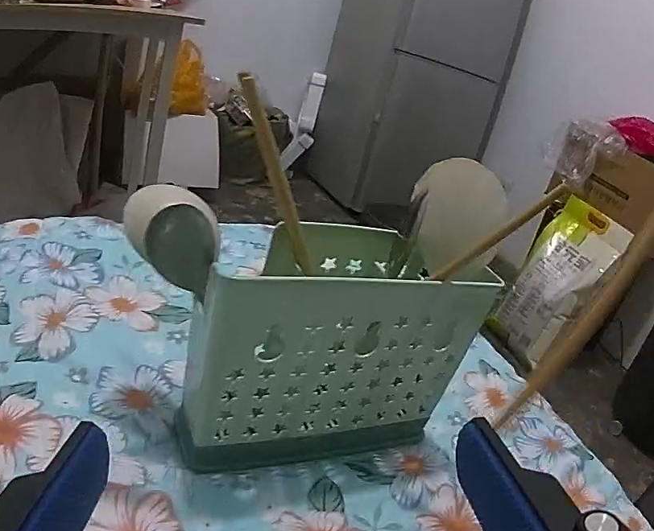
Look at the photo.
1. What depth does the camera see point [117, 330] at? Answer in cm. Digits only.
34.5
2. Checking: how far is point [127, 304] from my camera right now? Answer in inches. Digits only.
15.0
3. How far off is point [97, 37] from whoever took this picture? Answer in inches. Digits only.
62.3
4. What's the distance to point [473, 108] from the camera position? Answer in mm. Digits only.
2123
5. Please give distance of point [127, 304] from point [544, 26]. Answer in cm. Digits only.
230.6
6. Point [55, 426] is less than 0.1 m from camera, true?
no
